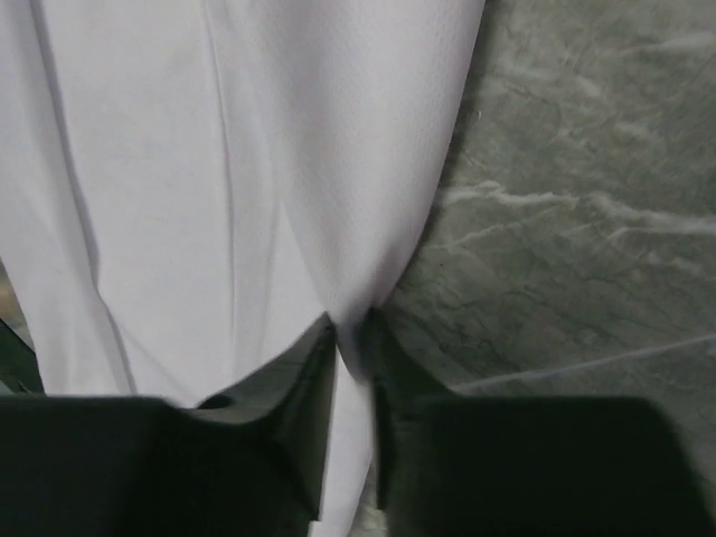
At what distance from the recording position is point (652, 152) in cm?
9.0

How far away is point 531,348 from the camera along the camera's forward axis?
4.93 inches

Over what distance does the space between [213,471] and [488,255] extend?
92 millimetres

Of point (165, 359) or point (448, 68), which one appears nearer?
point (448, 68)

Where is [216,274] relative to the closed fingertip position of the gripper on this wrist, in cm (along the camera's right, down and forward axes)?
(-5.7, -1.5, 3.2)

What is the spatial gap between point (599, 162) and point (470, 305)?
52 millimetres

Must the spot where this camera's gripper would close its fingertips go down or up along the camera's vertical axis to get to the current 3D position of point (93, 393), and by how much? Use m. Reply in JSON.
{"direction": "down", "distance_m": 0.070}

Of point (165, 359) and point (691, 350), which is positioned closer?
point (691, 350)

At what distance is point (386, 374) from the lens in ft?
0.296

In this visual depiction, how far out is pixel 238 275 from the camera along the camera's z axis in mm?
173

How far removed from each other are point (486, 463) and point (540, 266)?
9.1cm

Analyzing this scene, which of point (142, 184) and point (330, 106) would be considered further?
point (142, 184)

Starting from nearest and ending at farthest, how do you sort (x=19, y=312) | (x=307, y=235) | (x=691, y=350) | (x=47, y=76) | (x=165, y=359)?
1. (x=691, y=350)
2. (x=307, y=235)
3. (x=47, y=76)
4. (x=165, y=359)
5. (x=19, y=312)

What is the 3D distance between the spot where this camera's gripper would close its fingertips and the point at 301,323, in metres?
0.027

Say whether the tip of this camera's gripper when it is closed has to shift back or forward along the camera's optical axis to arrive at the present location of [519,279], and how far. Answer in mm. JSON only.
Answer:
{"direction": "back", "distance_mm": 32}

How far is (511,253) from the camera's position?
115 millimetres

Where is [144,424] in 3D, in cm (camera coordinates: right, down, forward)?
(-1.7, 1.2, 3.3)

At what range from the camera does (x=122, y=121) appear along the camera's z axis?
0.542ft

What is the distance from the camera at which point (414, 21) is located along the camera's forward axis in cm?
9.5

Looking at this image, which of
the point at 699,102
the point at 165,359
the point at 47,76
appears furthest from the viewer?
the point at 165,359

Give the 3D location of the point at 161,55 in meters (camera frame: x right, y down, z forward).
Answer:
(-0.066, -0.068, 0.140)

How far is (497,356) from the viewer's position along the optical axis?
0.434ft

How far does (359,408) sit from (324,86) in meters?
0.116

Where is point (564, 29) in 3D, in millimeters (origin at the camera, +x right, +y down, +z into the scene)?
(40, -47, 87)

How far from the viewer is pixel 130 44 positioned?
0.145m

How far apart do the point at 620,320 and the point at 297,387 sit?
0.081m
